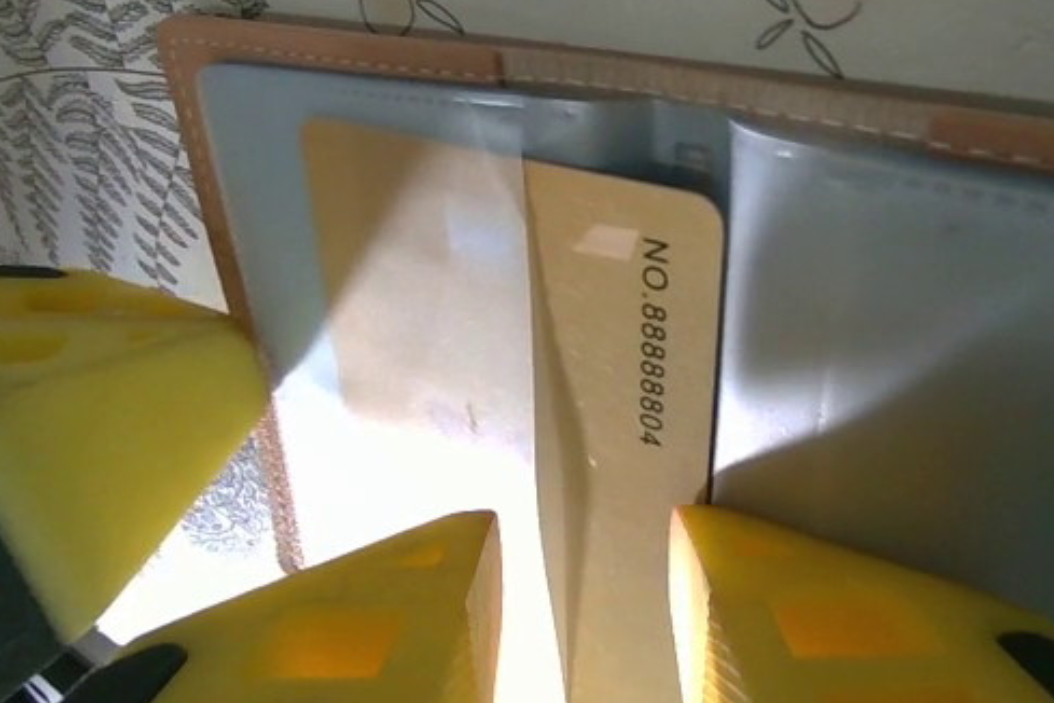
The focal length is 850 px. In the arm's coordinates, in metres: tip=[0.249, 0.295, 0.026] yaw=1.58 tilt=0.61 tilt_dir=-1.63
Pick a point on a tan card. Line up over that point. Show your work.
Tan card: pixel (626, 339)
Spot straight below the gripper: (617, 517)
Offset right in the image ≈ 0.001 m
Offset up in the image ≈ 0.024 m
Image right, in the arm's axes = (cos(yaw), sin(yaw)) = (cos(1.58), sin(1.58)) = (-0.009, 1.000)
Image up, in the arm's axes = (-sin(yaw), cos(yaw)) = (-1.000, -0.009)
Move = offset right · image right + offset up · image up = 0.001 · (-0.009, 1.000) + 0.024 · (-1.000, -0.009) = (-0.024, 0.001) m
New position = tip + move = (0.249, 0.295) + (-0.024, 0.001) = (0.225, 0.296) m
Distance to move = √((-0.024)² + 0.001²) = 0.024 m
Lined up before moving (within 0.02 m)? 0.024 ≥ 0.02, so no
